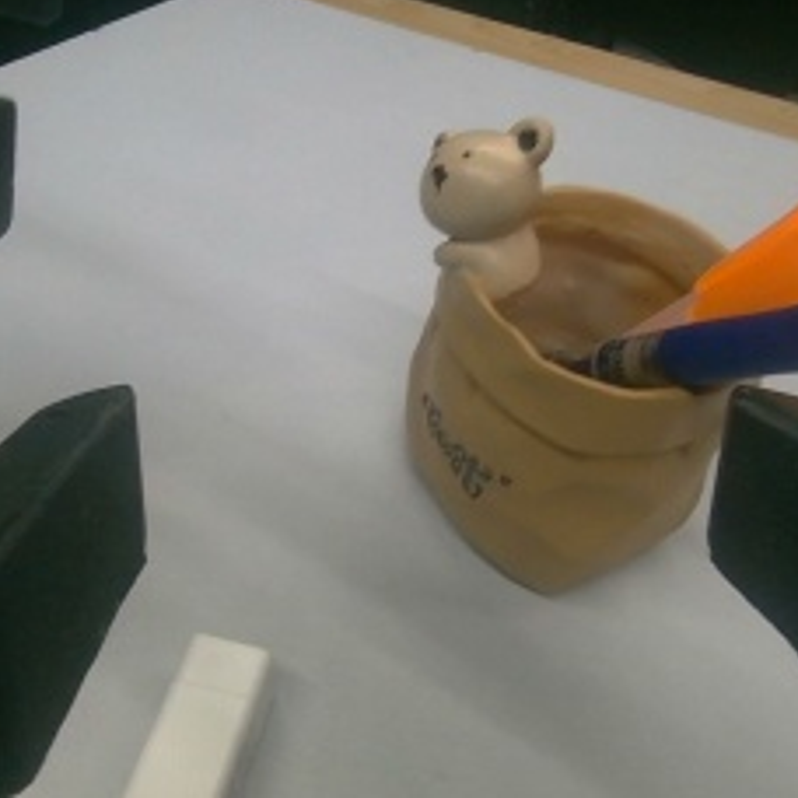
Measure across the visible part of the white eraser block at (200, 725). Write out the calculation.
Actual size ≈ 2.1 cm
Opposite edges: (161, 708), (251, 748)
Size in pixels = √((251 - 161)² + (748 - 708)²) = 98 px
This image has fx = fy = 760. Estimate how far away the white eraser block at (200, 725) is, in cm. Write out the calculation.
Distance from the camera = focal length × actual size / size in pixels = 760 × 2.1 / 98 = 16.3 cm
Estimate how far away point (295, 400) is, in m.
0.252
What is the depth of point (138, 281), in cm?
29.6
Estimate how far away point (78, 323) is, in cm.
27.7
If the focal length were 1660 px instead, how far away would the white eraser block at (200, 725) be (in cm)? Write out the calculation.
Distance from the camera = focal length × actual size / size in pixels = 1660 × 2.1 / 98 = 35.6 cm
